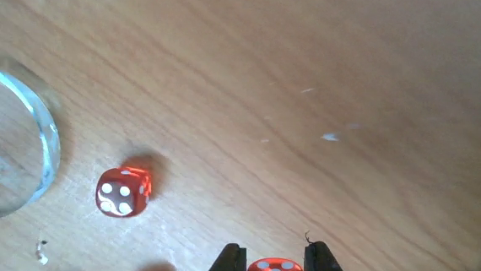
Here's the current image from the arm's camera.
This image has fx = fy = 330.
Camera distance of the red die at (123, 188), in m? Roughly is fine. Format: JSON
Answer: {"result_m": 0.12}
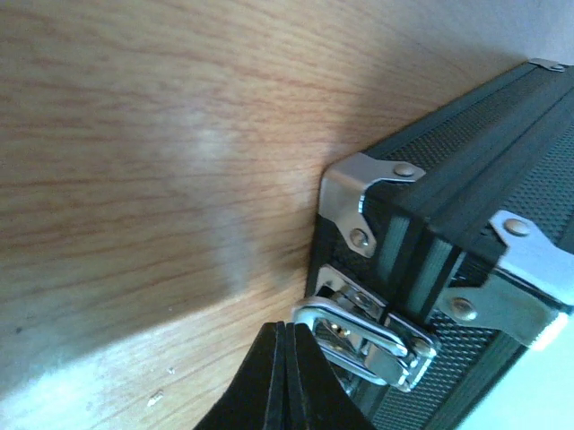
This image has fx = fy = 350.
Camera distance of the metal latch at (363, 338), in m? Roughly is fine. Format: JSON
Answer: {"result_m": 0.10}
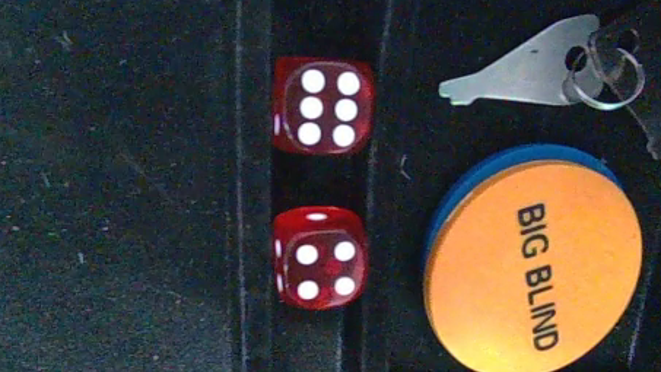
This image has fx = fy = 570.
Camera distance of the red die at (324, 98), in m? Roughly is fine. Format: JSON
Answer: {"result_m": 0.10}
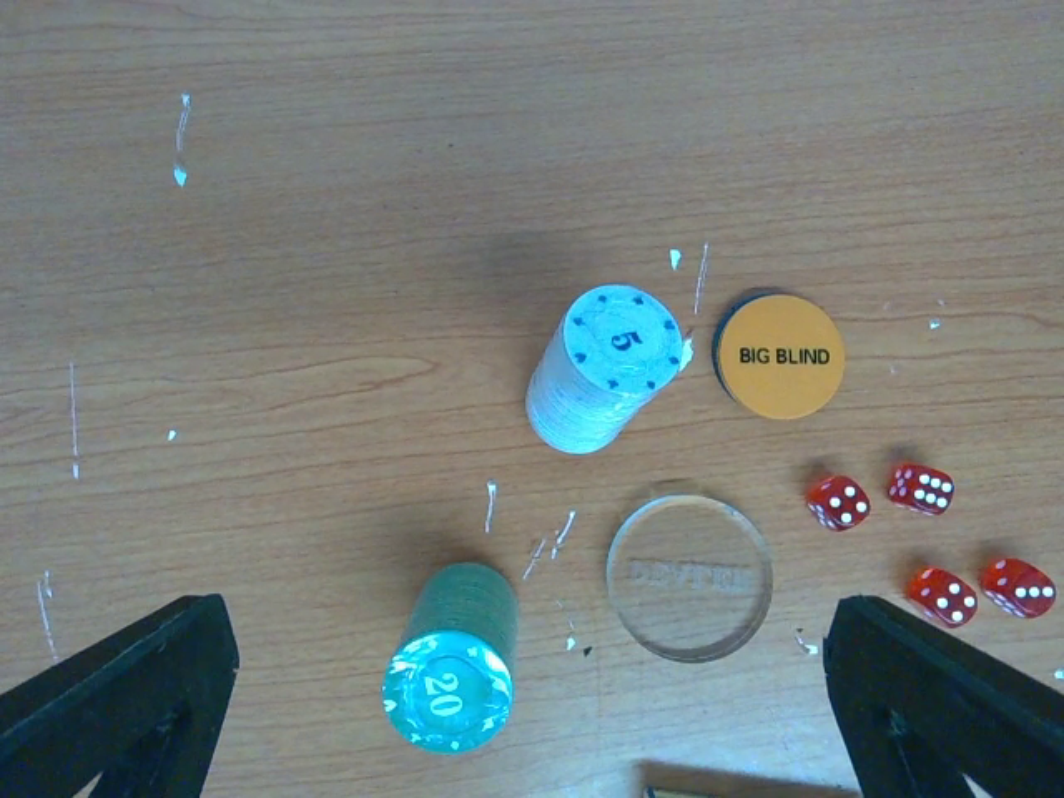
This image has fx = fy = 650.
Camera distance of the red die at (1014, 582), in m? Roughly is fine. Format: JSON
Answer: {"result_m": 0.23}
